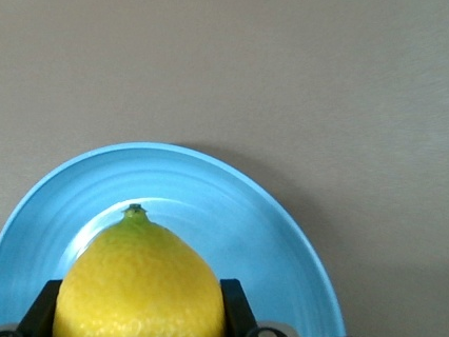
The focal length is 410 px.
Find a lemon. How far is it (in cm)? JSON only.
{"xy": [139, 330], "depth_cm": 11.4}
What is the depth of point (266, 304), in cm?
19.9
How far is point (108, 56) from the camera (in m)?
0.251
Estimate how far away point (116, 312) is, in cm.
11.7
